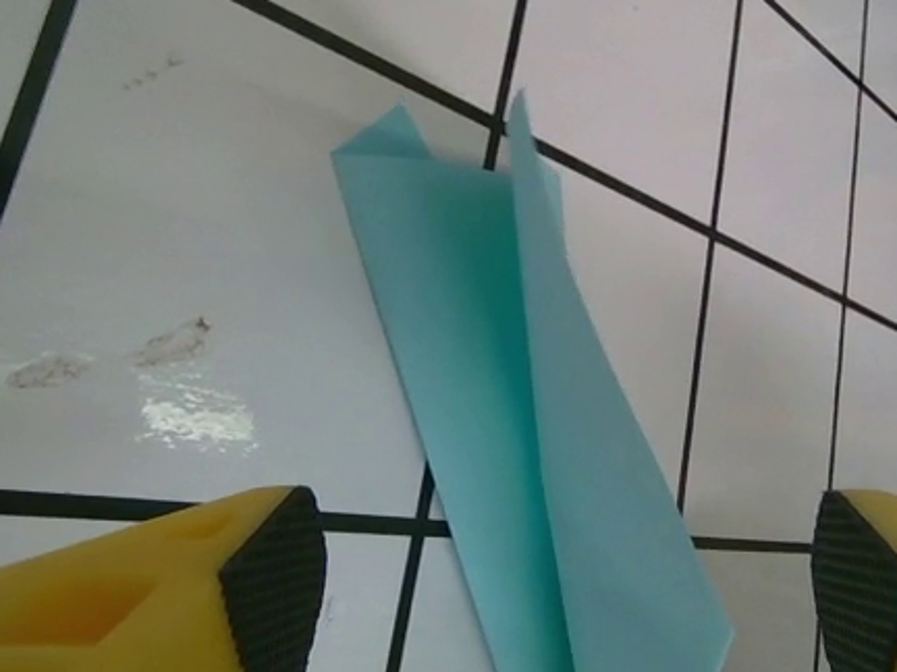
The sideways correction needed to align the end effector with the paper plane at [522, 409] is 11 millimeters to the left.
The camera sees the paper plane at [522, 409] at a depth of 211 millimeters.
